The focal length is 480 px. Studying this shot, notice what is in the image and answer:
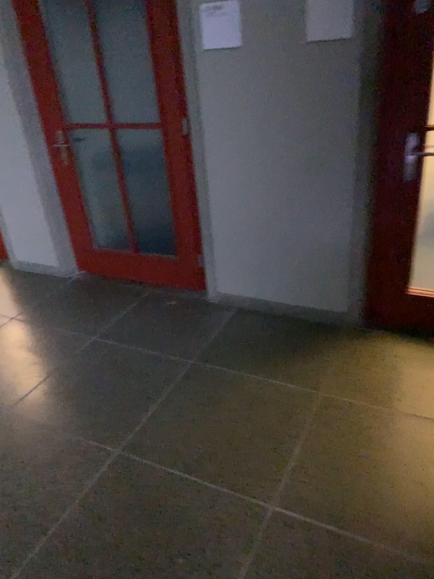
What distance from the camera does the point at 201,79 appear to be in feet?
8.44

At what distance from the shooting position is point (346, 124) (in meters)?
2.35

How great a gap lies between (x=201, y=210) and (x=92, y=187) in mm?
1472

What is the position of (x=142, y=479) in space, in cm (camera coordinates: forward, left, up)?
(198, 30, -81)

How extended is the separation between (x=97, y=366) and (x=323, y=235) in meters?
1.45

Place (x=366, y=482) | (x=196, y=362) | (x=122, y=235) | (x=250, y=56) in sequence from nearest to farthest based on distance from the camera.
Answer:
(x=366, y=482), (x=250, y=56), (x=196, y=362), (x=122, y=235)

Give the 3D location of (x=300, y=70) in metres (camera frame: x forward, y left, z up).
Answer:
(2.32, -0.41, 1.03)

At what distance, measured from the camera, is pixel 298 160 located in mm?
2537

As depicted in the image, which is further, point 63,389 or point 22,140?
point 22,140

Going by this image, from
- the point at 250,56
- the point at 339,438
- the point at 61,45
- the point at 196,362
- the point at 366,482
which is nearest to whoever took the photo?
the point at 366,482

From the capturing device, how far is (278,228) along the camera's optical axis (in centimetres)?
278

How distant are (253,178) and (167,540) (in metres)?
1.83

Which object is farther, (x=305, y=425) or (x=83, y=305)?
(x=83, y=305)

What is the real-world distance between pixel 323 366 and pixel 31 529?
1.52m

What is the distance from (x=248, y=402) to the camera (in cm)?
233

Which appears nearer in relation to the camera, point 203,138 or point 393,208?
point 393,208

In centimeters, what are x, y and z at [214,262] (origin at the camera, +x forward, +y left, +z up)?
(308, 1, 13)

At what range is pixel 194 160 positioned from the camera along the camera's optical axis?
2803 millimetres

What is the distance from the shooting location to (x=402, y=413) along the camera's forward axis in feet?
7.13

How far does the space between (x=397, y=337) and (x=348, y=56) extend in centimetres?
149

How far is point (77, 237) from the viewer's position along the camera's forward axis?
3.61m

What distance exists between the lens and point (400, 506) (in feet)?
5.79

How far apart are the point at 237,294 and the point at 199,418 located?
1033 millimetres
